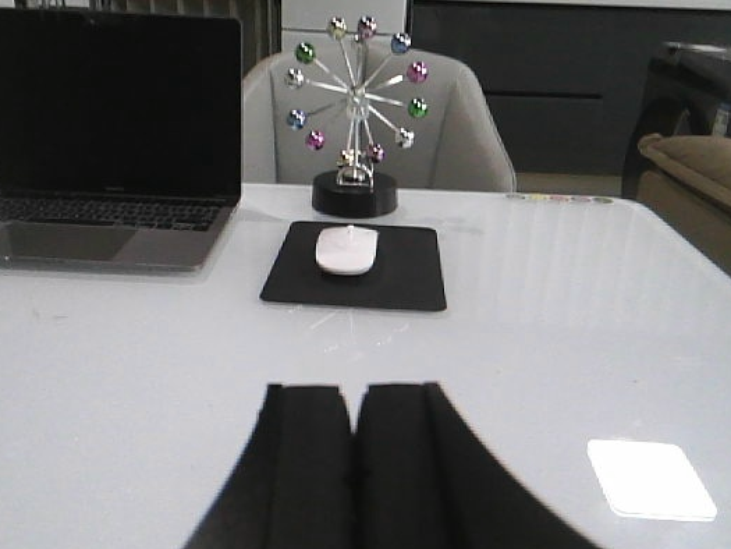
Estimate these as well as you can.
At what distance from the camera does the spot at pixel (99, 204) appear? Approximately 77cm.
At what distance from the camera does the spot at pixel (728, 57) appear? Approximately 175cm.
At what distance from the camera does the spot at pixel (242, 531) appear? Approximately 8cm.
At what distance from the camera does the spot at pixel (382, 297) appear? Approximately 61cm.
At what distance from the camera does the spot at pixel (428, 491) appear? Approximately 9cm.
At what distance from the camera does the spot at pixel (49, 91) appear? Approximately 78cm.
